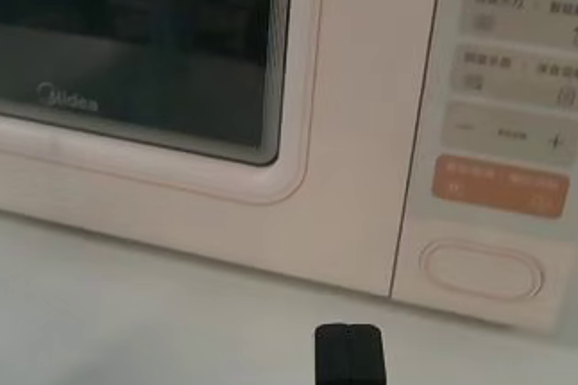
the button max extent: 56 millimeters.
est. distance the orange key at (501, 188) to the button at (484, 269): 43 millimeters.
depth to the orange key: 314 millimeters.
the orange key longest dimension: 57 millimeters.
